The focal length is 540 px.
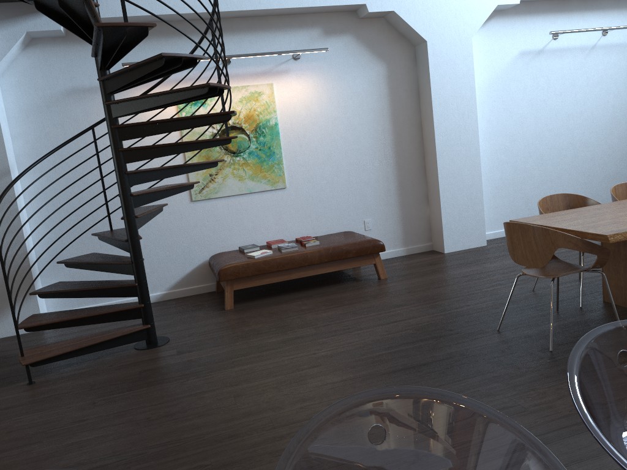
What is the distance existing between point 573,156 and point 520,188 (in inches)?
37.1

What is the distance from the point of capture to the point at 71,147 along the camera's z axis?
5.67 m

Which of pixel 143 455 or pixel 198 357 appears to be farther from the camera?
pixel 198 357

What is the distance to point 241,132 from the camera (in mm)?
6140

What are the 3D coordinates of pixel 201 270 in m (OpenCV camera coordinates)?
(-1.29, 0.40, 6.21)

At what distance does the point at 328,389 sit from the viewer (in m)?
3.40

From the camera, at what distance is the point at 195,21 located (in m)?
5.87

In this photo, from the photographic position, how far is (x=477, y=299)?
480 centimetres

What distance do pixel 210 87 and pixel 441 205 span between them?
11.7ft

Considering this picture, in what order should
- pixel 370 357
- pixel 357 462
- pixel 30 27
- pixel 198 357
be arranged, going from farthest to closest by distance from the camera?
1. pixel 30 27
2. pixel 198 357
3. pixel 370 357
4. pixel 357 462

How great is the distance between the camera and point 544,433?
264cm

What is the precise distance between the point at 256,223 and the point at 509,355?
350cm

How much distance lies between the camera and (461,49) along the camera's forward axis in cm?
647

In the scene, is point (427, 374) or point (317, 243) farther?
point (317, 243)

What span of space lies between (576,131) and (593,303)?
3.90 metres

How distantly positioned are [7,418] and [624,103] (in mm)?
8128

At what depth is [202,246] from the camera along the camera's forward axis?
6.18 meters

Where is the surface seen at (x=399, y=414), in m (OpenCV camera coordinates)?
(0.17, 0.35, 1.07)

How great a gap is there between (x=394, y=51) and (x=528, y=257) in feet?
12.3

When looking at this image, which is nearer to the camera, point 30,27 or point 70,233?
point 30,27

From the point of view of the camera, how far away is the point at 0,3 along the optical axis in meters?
5.08

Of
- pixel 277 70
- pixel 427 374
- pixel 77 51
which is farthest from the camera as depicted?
pixel 277 70

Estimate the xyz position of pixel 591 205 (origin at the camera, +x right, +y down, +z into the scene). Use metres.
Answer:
(2.42, -0.26, 4.73)
